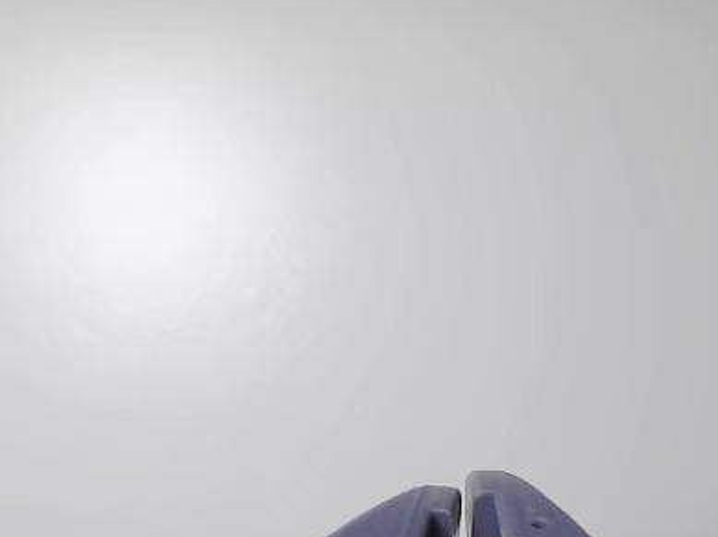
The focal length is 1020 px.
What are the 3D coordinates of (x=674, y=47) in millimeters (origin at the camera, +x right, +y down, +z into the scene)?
(103, -74, 312)

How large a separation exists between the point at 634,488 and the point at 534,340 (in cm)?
5.5

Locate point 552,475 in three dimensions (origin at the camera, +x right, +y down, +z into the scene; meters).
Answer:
(0.058, 0.062, 0.296)

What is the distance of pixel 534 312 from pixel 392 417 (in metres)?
0.053

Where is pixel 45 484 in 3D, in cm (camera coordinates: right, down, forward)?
(-9.9, 6.7, 29.8)

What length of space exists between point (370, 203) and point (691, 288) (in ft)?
0.337

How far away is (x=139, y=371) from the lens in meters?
0.302

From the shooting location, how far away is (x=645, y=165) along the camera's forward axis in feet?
1.006

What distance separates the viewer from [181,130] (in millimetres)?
312

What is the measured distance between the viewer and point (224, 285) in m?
0.305

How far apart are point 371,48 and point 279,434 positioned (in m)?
0.123

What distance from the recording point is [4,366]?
303mm

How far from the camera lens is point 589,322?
11.85 inches

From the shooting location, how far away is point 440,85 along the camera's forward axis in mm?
311

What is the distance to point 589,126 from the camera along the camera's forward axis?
309 mm

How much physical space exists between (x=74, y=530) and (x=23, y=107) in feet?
0.451

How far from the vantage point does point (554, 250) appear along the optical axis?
0.304 m

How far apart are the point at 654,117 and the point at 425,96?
7.3 centimetres
